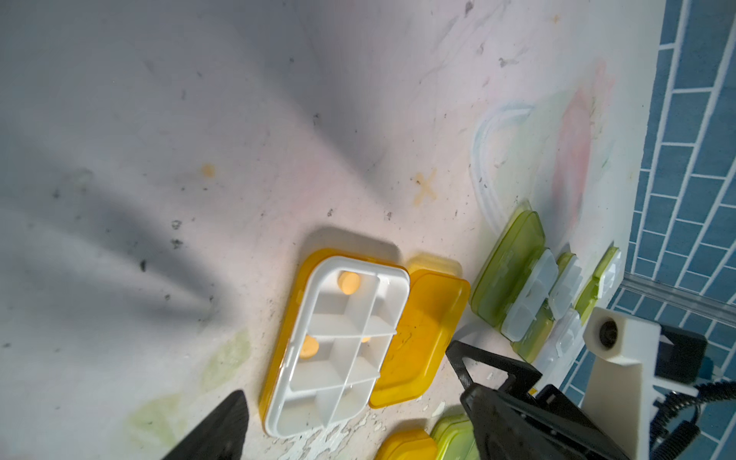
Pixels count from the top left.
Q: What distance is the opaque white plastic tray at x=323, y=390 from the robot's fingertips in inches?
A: 2.6in.
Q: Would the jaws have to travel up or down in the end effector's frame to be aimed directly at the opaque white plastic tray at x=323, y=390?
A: Down.
